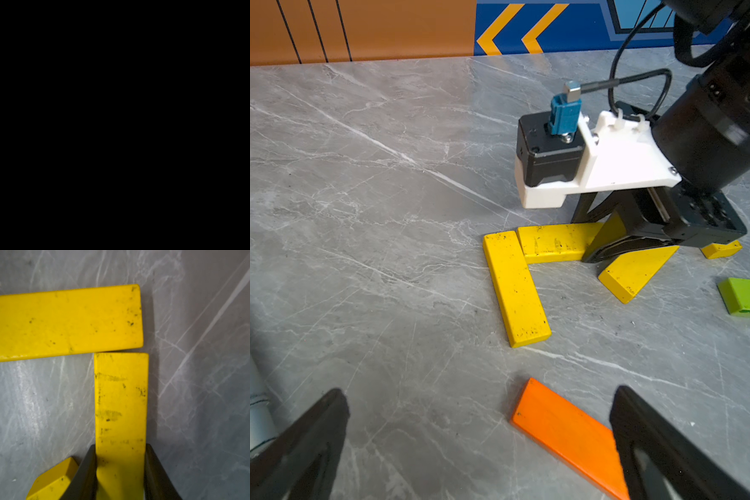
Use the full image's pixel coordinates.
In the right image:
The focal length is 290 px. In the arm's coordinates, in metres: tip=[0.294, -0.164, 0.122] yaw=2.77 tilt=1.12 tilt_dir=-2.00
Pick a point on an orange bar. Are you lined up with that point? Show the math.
Orange bar: pixel (562, 432)
Going straight down, the gripper lands at: (461, 433)
Error right in the image ≈ 0.062 m
Error up in the image ≈ 0.001 m
Image right, in the arm's axes = (cos(yaw), sin(yaw)) = (cos(2.77), sin(2.77)) = (-0.932, 0.363)
Image up, in the arm's axes = (-sin(yaw), cos(yaw)) = (-0.363, -0.932)
Move = error right × image right + error up × image up = 0.062 × (-0.932, 0.363) + 0.001 × (-0.363, -0.932) = (-0.058, 0.022) m
Target = tip + move = (0.294, -0.164) + (-0.058, 0.022) = (0.236, -0.142) m
Length of the move = √((-0.058)² + 0.022²) = 0.062 m
Lined up (within 0.02 m)? 0.062 ≥ 0.02, so no
